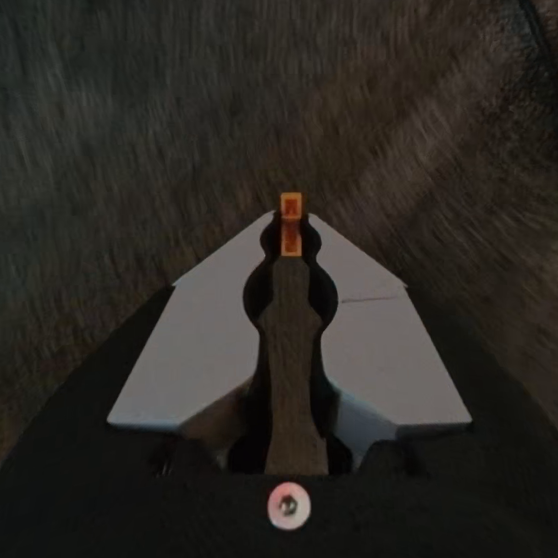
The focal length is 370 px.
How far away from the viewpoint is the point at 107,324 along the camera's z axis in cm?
32.6

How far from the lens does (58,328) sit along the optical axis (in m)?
0.320

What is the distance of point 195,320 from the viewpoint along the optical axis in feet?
0.287

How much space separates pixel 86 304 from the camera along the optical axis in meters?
0.321

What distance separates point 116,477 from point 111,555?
0.013 m

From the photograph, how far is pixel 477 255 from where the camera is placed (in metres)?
0.364

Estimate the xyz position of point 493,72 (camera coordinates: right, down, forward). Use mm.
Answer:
(212, -205, 339)

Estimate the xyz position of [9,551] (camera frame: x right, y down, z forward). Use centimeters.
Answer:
(-3.6, 3.6, 5.4)

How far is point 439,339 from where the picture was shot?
8.0 centimetres

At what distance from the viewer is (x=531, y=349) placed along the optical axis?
388mm

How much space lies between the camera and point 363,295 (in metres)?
0.093

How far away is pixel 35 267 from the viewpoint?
12.23 inches

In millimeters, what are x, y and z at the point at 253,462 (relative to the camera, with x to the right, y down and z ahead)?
(-21, 164, 353)
